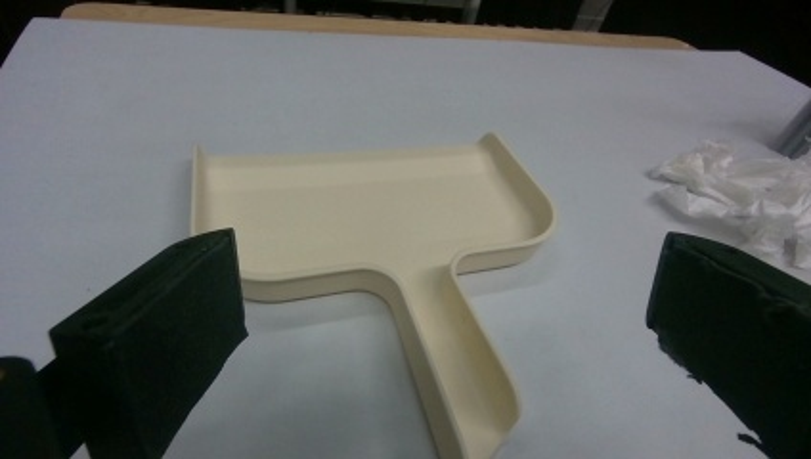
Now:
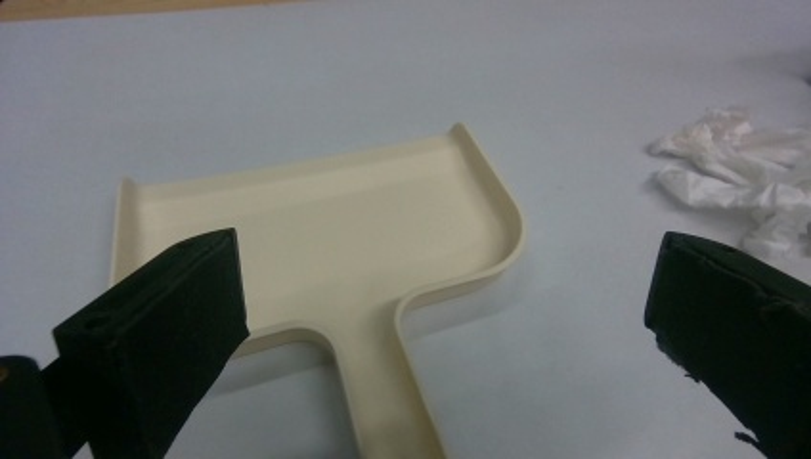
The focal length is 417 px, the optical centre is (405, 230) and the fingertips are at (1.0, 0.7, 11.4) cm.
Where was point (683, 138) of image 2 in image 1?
[679, 164]
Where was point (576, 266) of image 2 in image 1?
[596, 255]
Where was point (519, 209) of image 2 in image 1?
[549, 200]
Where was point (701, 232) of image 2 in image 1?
[700, 234]
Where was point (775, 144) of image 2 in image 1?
[756, 174]
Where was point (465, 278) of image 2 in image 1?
[506, 245]
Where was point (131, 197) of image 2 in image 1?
[201, 162]
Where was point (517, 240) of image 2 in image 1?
[549, 222]
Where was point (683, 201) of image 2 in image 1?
[683, 212]
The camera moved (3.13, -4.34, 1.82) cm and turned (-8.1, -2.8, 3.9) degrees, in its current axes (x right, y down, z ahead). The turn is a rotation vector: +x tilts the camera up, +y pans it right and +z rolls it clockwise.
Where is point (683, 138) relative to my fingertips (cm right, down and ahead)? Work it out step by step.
Match in image 1: (679, 164)
Lens distortion: small
Corrected for the turn = (679, 164) rotated by (8.1, 2.8, -3.9) degrees = (713, 77)
Disparity in y = 77 − 138 = -61 px
Pixels from centre = 77 − 230 = -153 px
Depth = (focal length × move down − pixels from centre × move ahead) ÷ disparity = (417 × (-4.34) − (-153) × 1.82) ÷ (-61) = (-1809.78 − (-278.46)) ÷ (-61) = -1531.32 ÷ (-61) = 25.1 cm
Right of the camera ≈ 16.9 cm
Down from the camera ≈ -5.6 cm
From the fingertips = (right, down, depth) − fingertips = (16.9, -5.6, 25.1) − (1.0, 0.7, 11.4) = (15.9, -6.3, 13.7) cm
Between the fingers? no
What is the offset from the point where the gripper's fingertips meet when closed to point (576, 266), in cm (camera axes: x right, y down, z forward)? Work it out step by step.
Match in image 1: (596, 255)
Lens distortion: small
Corrected for the turn = (596, 255) rotated by (8.1, 2.8, -3.9) degrees = (621, 182)
Disparity in y = 182 − 266 = -84 px
Pixels from centre = 182 − 230 = -48 px
Depth = (focal length × move down − pixels from centre × move ahead) ÷ disparity = (417 × (-4.34) − (-48) × 1.82) ÷ (-84) = (-1809.78 − (-87.36)) ÷ (-84) = -1722.42 ÷ (-84) = 20.5 cm
Right of the camera = (x − centre x) × depth ÷ focal length = (576 − 405) × 20.5 ÷ 417 = 8.4 cm
Down from the camera = (y − centre y) × depth ÷ focal length = (266 − 230) × 20.5 ÷ 417 = 1.8 cm
From the fingertips = (right, down, depth) − fingertips = (8.4, 1.8, 20.5) − (1.0, 0.7, 11.4) = (7.4, 1.1, 9.1) cm
Between the fingers? no
